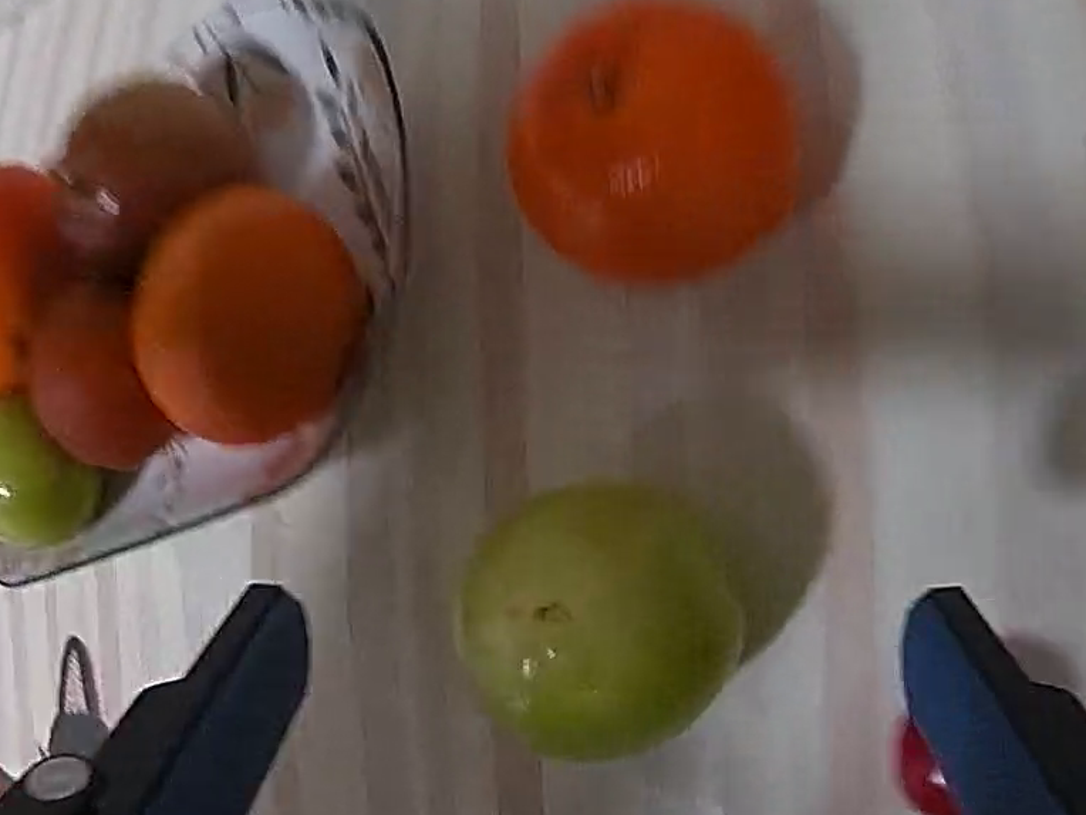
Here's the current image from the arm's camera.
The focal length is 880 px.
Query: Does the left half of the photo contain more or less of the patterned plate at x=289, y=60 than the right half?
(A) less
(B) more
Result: B
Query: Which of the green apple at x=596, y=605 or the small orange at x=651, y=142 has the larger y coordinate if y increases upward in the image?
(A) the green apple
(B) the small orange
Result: B
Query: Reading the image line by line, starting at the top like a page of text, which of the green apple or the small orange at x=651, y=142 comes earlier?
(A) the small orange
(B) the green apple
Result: A
